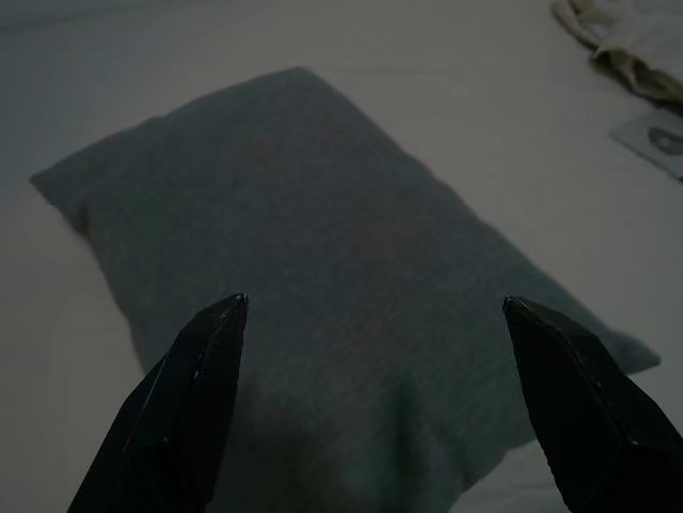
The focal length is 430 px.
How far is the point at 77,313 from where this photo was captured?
1.041 ft

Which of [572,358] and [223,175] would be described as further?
[223,175]

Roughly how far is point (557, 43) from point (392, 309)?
58.3 cm

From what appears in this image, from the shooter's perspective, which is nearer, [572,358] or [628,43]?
[572,358]

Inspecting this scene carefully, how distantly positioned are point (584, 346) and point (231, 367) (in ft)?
0.241

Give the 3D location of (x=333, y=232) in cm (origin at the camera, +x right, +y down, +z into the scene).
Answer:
(-0.5, -1.1, 25.7)

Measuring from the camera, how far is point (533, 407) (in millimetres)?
97

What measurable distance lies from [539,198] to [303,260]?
0.280 m

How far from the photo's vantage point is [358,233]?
257mm

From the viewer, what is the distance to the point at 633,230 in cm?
40.1

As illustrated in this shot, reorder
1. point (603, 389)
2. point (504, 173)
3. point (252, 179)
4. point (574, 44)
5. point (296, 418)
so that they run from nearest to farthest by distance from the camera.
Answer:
point (603, 389), point (296, 418), point (252, 179), point (504, 173), point (574, 44)

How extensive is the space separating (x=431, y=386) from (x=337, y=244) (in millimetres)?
93

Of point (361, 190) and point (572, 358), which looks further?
point (361, 190)

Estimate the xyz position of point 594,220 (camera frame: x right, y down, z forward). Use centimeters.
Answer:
(23.8, -2.9, 40.6)

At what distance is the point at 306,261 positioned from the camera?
24.3cm

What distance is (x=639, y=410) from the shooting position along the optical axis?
7.0 centimetres

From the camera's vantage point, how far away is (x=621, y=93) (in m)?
0.543

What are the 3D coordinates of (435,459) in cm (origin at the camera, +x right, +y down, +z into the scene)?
(4.5, 10.0, 20.8)

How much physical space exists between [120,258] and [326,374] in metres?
0.164

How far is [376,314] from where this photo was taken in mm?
228

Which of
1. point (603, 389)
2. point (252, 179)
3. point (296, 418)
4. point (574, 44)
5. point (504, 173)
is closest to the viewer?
point (603, 389)

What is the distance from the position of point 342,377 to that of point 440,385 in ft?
0.163

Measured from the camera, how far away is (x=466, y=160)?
0.440 meters
